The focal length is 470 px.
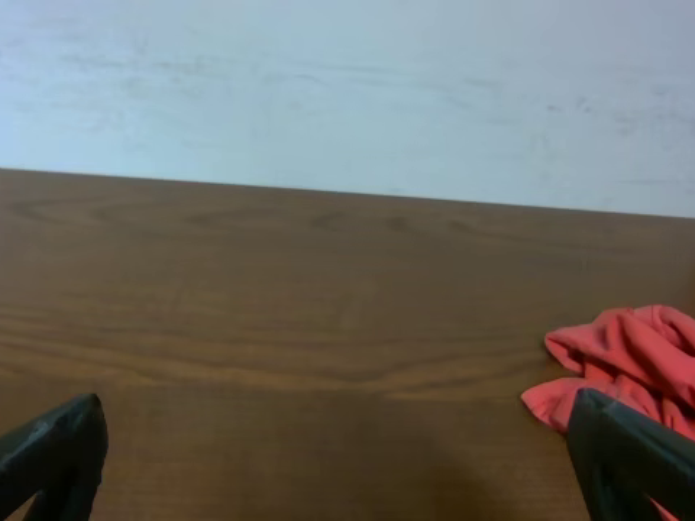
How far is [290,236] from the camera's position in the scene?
0.498m

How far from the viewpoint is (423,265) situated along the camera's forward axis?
0.474m

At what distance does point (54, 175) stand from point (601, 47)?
67.2 centimetres

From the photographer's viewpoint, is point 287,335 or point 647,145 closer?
point 287,335

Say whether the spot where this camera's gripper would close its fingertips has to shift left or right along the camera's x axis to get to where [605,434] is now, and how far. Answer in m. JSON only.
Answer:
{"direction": "right", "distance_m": 0.049}

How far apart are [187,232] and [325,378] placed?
0.245m

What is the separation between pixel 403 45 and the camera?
530 mm

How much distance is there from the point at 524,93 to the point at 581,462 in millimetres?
550

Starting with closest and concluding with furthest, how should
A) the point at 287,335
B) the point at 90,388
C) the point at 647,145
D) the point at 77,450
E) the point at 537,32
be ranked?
the point at 77,450 < the point at 90,388 < the point at 287,335 < the point at 537,32 < the point at 647,145

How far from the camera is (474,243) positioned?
524 millimetres

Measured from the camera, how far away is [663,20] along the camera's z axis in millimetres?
525

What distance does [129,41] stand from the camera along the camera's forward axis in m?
0.518

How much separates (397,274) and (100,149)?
1.344ft

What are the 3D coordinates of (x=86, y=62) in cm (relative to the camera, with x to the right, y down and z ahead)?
(-30.2, -22.8, 52.8)

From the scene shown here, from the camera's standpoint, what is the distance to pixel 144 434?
0.276 m

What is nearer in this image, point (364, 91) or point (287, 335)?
point (287, 335)

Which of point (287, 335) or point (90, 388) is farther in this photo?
point (287, 335)

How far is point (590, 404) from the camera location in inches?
3.56

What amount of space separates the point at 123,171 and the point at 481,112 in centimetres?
45.6

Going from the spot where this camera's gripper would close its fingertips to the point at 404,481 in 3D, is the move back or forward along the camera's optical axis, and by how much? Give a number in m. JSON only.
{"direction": "forward", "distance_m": 0.173}

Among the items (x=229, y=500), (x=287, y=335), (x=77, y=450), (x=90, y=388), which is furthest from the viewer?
(x=287, y=335)

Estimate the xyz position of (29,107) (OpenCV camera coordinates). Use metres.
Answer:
(-0.384, -0.185, 0.551)

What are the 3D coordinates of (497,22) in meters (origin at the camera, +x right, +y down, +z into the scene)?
(0.165, -0.263, 0.520)

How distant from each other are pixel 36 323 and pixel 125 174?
0.301 m

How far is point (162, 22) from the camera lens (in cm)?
51.0

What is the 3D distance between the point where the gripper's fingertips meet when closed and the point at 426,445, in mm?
218

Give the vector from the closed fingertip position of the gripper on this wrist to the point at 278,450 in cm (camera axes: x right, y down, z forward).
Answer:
(-3.8, 7.8, 18.2)
